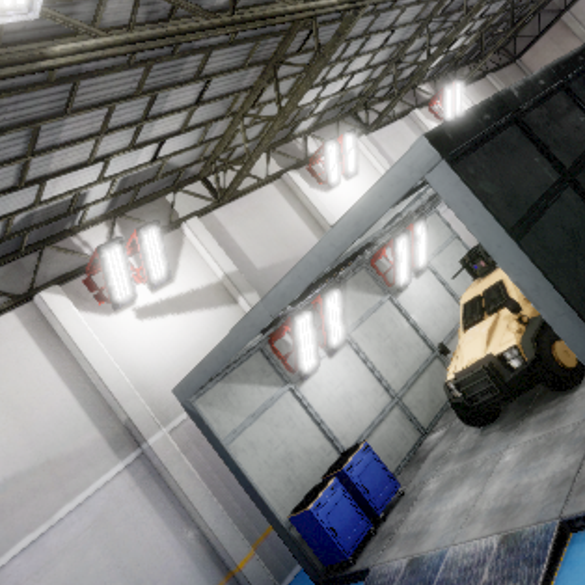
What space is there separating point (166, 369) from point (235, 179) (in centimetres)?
526

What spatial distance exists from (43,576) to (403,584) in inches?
254

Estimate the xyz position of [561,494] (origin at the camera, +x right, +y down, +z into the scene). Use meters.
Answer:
(3.36, 2.45, 7.55)

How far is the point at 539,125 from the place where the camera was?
7.38 metres

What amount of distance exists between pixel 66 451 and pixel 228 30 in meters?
8.64

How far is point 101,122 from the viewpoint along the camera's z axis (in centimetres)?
1119

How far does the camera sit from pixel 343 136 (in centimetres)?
1905

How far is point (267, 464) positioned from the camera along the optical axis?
12.1 m

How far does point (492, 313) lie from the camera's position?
11160 millimetres

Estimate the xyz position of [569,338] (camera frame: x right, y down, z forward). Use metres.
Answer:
(2.81, 0.44, 5.92)

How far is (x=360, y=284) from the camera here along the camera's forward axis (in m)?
15.2

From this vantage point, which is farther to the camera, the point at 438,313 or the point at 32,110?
the point at 438,313

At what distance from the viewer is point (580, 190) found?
22.9 feet

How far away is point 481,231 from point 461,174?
0.64m

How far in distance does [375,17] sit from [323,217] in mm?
6107

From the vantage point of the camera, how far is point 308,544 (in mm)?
11573

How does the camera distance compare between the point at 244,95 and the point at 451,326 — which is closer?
the point at 244,95

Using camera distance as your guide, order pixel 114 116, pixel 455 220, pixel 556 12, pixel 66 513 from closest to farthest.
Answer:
1. pixel 114 116
2. pixel 66 513
3. pixel 455 220
4. pixel 556 12

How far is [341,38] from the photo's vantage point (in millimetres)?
11798

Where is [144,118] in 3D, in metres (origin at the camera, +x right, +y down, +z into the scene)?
(-2.94, -3.57, 11.94)

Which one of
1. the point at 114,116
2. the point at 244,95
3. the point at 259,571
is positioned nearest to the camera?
the point at 114,116

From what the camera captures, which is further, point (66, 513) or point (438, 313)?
point (438, 313)

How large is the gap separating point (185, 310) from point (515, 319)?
26.3 ft
